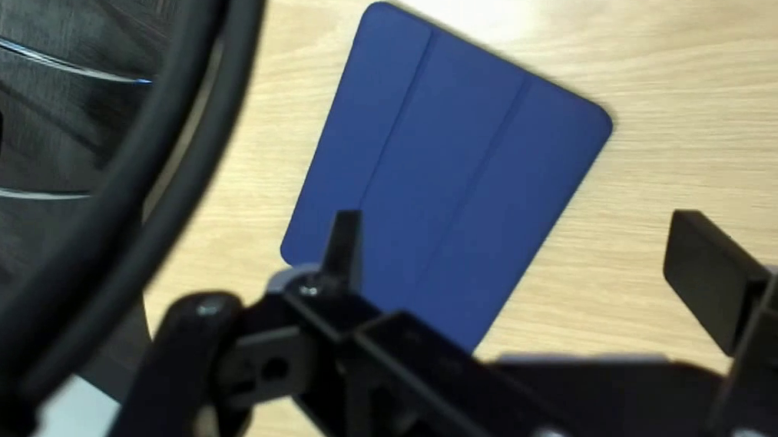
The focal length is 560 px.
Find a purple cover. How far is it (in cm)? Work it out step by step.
Location: (441, 174)
Edges: (324, 126), (547, 235)
Size in pixels = sqrt((547 - 324)**2 + (235 - 126)**2) = 248 px
Physical size ~ 19.8 cm
Distance from the camera = focal length * physical size / size in pixels = 560 * 19.8 / 248 = 44.7 cm
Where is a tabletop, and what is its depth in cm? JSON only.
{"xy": [719, 82], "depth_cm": 37.3}
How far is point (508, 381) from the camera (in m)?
0.080
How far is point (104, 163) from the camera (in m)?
1.636
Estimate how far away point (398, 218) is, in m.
0.471
